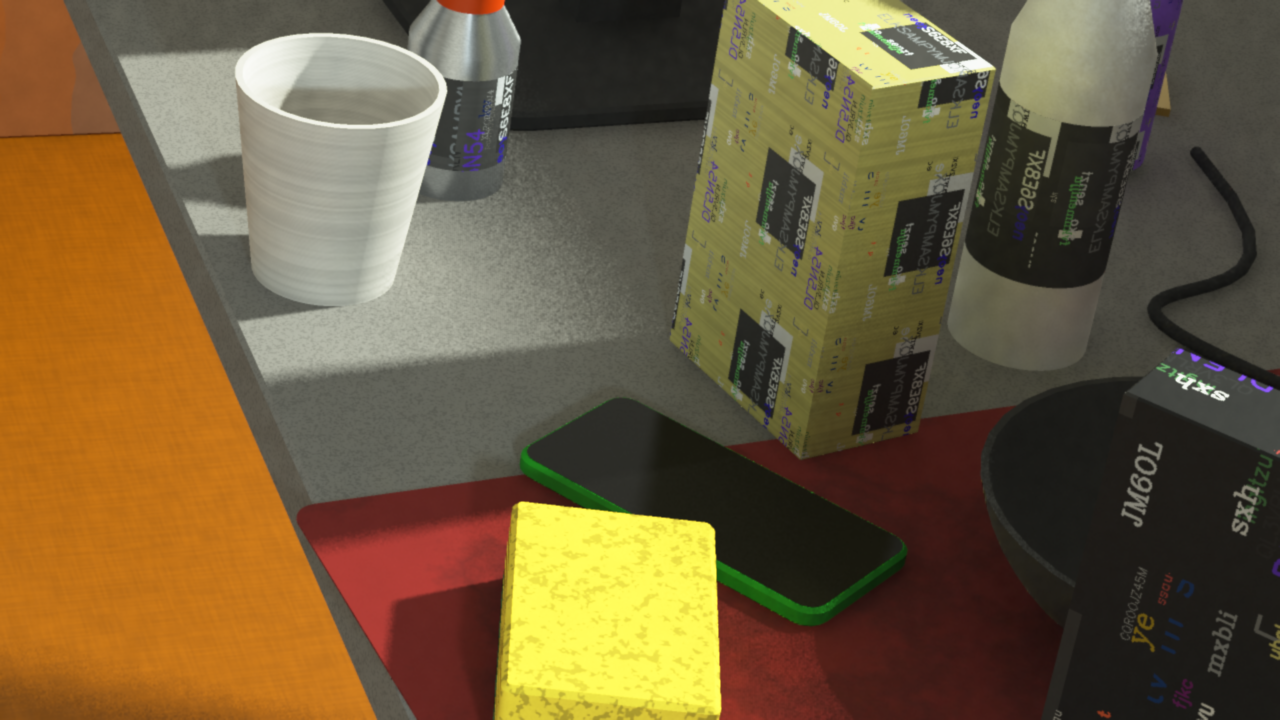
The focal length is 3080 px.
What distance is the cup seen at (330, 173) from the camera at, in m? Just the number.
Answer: 1.21
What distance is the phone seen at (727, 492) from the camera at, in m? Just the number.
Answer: 1.16
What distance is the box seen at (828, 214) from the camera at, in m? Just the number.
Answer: 1.15
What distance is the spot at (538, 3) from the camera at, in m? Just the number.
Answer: 1.51
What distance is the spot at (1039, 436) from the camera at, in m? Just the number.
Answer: 1.16
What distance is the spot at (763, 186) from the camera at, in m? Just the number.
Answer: 1.19
